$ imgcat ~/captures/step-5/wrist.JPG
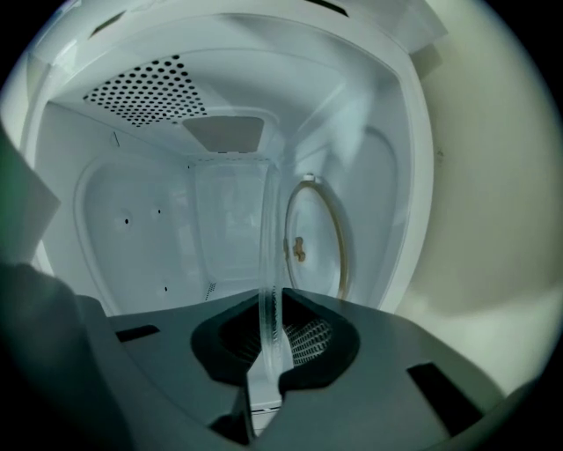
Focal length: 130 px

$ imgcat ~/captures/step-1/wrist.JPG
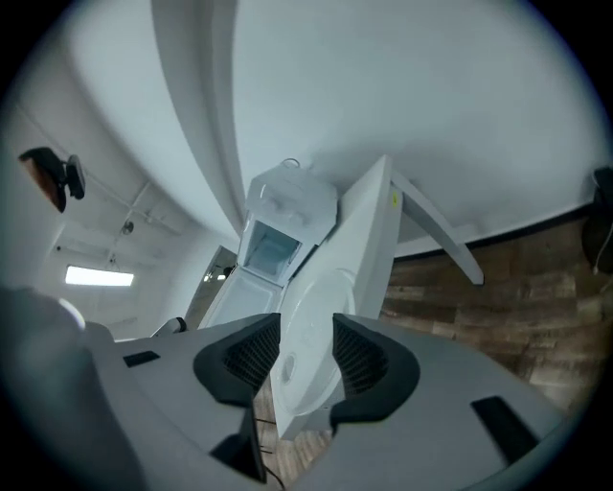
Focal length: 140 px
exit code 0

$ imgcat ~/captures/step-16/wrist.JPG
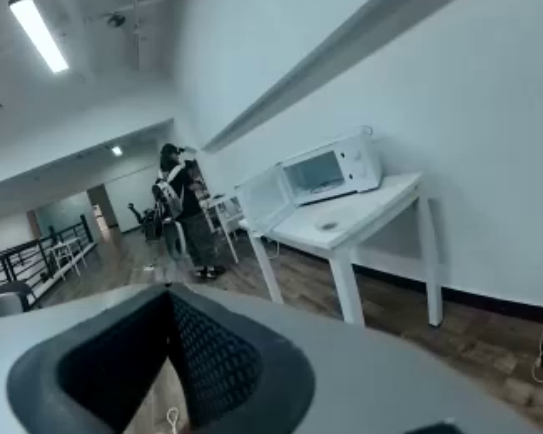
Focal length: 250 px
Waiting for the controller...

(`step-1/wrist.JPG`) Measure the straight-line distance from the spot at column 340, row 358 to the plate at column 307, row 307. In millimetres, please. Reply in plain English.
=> Roughly 245 mm in a straight line.
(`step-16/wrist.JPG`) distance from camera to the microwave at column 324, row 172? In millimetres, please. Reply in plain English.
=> Its depth is about 1523 mm.
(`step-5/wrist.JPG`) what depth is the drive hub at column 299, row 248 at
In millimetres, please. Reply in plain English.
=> It's about 178 mm away.
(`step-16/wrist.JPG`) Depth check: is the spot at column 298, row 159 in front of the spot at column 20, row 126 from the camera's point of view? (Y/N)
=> Y.
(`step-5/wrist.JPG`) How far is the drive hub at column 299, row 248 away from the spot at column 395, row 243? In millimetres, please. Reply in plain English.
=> It's about 125 mm.
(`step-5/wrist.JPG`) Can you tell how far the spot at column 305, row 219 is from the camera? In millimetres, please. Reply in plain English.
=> About 157 mm from the camera.
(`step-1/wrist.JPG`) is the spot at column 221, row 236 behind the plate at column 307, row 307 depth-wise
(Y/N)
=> Y.
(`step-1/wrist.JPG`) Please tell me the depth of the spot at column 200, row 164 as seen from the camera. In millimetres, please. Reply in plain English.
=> Depth: 625 mm.
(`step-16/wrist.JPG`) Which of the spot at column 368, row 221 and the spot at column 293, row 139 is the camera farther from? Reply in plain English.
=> Looks like the spot at column 293, row 139.
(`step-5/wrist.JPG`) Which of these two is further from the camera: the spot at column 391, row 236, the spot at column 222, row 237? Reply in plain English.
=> The spot at column 222, row 237, by depth.
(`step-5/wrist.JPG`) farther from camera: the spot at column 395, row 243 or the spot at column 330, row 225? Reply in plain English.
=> The spot at column 330, row 225, by depth.
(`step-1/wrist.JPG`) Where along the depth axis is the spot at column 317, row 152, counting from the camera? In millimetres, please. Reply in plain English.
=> 501 mm or so.
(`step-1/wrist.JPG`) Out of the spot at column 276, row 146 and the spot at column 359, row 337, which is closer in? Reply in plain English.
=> It looks like the spot at column 359, row 337 is nearer.
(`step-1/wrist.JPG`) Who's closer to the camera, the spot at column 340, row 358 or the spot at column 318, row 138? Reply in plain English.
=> That would be the spot at column 340, row 358.
